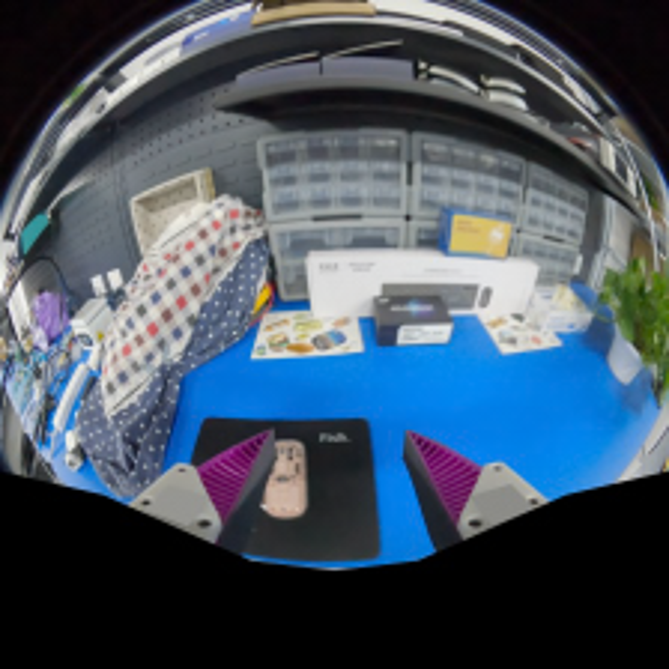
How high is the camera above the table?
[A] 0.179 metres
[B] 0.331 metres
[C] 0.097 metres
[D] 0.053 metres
[B]

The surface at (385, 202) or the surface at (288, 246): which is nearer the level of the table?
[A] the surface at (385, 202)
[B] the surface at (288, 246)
[B]

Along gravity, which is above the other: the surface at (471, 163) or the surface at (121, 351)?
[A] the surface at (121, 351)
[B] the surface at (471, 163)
[B]

